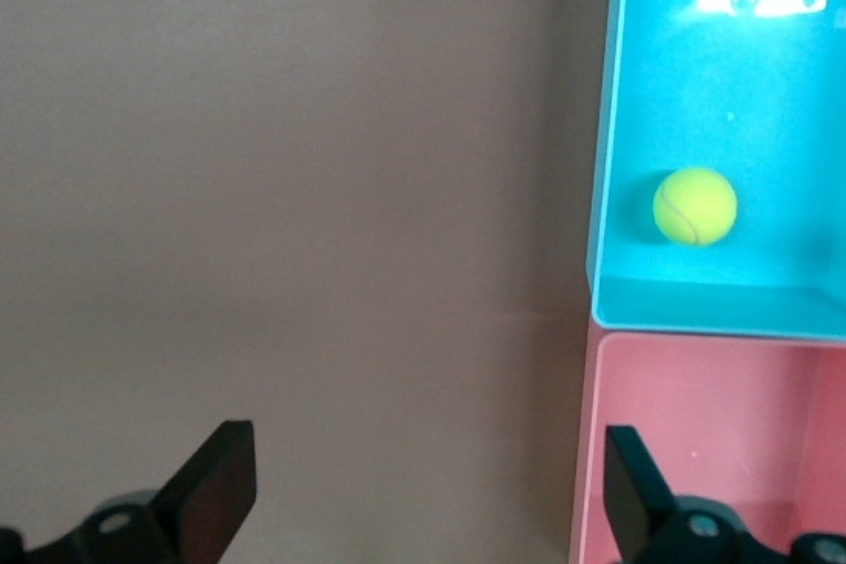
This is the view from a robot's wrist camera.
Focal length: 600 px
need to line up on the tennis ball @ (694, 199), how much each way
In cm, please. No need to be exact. right 19, then up 4
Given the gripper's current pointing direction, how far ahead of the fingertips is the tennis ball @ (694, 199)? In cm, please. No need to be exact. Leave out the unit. 31
